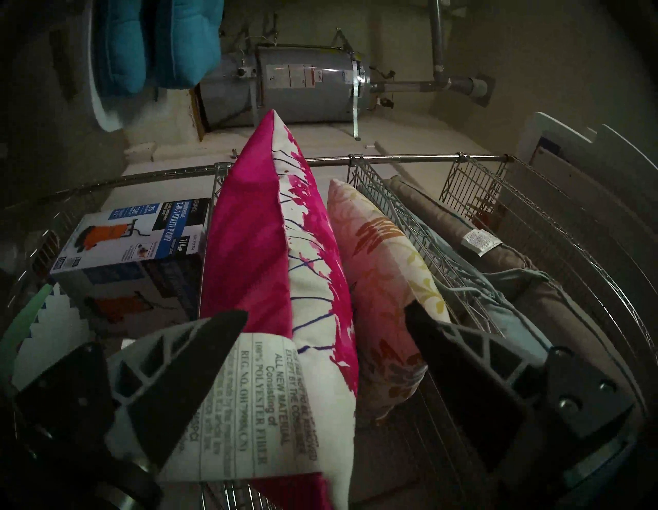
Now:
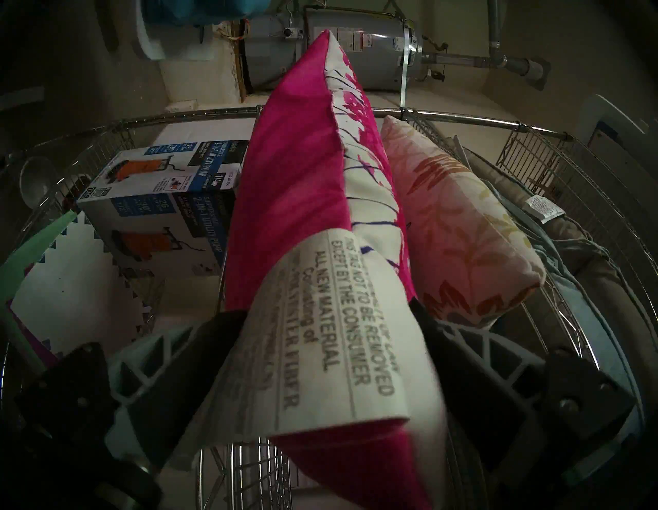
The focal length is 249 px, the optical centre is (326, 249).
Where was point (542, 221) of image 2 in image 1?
[479, 255]
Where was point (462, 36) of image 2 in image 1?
[408, 62]
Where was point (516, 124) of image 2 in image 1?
[457, 155]
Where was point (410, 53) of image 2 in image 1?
[360, 84]
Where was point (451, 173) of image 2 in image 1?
[385, 239]
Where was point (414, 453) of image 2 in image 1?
[331, 494]
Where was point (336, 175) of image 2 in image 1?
[282, 277]
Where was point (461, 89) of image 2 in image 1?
[410, 113]
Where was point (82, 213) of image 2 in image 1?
[57, 285]
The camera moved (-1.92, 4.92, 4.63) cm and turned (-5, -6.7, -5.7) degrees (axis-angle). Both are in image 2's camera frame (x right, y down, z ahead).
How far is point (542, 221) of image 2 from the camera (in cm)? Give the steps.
In image 1: (479, 255)
Lens distortion: too large to triangulate
Estimated depth ~ 36.5 cm
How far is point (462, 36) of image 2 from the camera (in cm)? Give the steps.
In image 1: (408, 62)
Lens distortion: too large to triangulate
Estimated depth ~ 206.6 cm
